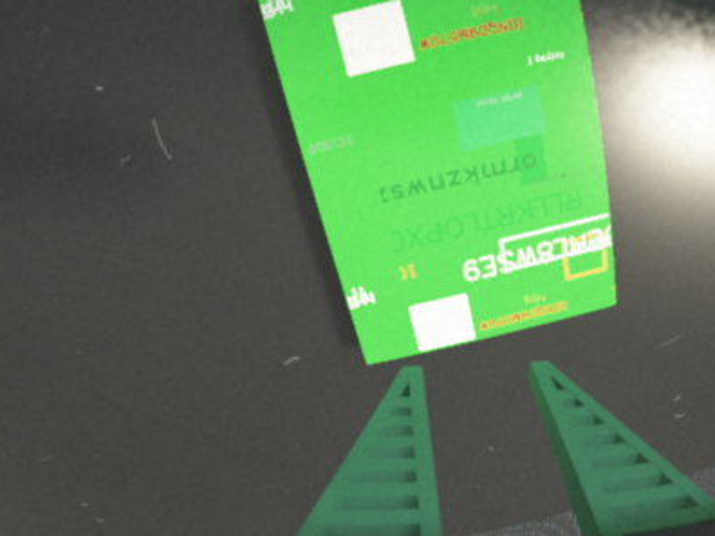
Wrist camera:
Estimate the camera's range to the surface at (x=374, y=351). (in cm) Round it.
27 cm
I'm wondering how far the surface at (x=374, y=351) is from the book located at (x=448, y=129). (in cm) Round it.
11 cm
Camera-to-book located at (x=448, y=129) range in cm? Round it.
22 cm
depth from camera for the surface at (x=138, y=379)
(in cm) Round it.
30 cm
